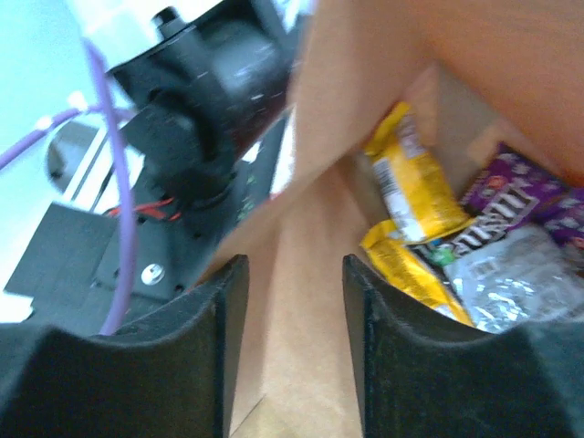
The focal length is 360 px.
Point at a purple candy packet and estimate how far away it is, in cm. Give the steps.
Pixel: (512, 184)
Opposite edges: (480, 172), (539, 213)
Size in pixels = √((539 - 480)² + (213 - 172)²) = 72 px
Physical size ≈ 5.5 cm
Distance from the camera = focal length · physical size / size in pixels = 360 · 5.5 / 72 = 27.5 cm
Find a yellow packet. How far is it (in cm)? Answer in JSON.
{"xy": [424, 209], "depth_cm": 29.6}
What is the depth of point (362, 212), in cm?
32.0
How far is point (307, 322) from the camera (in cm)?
26.8
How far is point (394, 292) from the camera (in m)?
0.10
